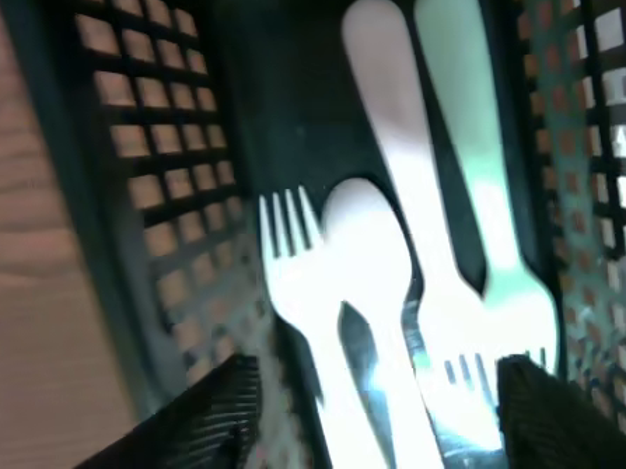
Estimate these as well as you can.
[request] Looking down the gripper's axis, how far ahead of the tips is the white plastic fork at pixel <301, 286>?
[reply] approx. 76 mm
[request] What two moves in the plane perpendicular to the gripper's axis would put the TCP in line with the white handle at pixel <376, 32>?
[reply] 2 mm right and 60 mm up
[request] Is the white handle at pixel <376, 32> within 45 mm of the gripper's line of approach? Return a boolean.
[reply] false
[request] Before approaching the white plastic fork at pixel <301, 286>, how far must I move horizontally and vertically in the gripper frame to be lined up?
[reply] 26 mm left and 29 mm down
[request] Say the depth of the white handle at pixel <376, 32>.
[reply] approx. 161 mm
